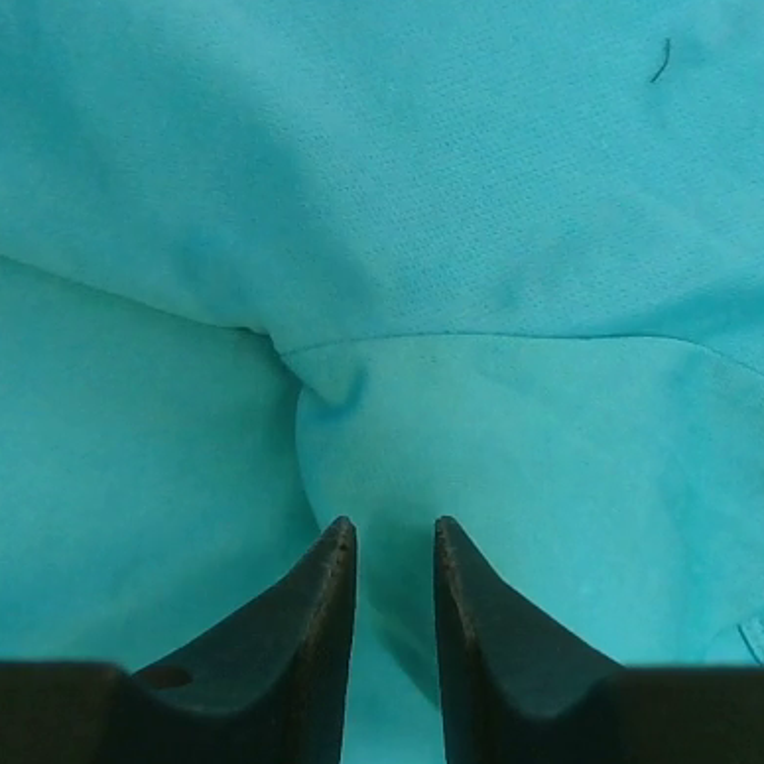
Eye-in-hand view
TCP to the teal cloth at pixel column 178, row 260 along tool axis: 5.7 cm
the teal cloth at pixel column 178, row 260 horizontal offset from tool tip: left: 4.8 cm
